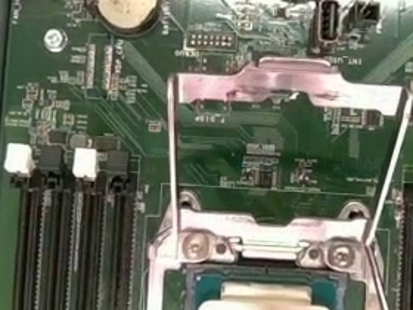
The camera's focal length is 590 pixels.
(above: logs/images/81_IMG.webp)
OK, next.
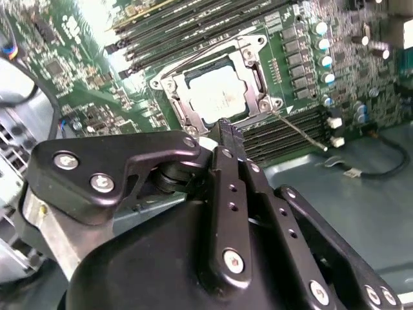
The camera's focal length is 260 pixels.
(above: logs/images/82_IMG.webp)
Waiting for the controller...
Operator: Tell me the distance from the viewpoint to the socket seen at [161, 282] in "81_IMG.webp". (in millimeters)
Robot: 191 millimeters
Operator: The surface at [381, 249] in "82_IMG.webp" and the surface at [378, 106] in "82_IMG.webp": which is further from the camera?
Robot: the surface at [378, 106] in "82_IMG.webp"
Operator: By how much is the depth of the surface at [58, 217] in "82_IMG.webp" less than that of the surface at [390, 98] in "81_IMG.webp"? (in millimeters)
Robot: 78 millimeters
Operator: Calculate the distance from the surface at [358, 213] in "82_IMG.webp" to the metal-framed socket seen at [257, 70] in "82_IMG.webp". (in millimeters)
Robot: 133 millimeters
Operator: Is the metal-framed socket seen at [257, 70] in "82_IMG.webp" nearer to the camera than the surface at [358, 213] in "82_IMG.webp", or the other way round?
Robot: the surface at [358, 213] in "82_IMG.webp"
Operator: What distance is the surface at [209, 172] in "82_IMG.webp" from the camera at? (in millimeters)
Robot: 106 millimeters
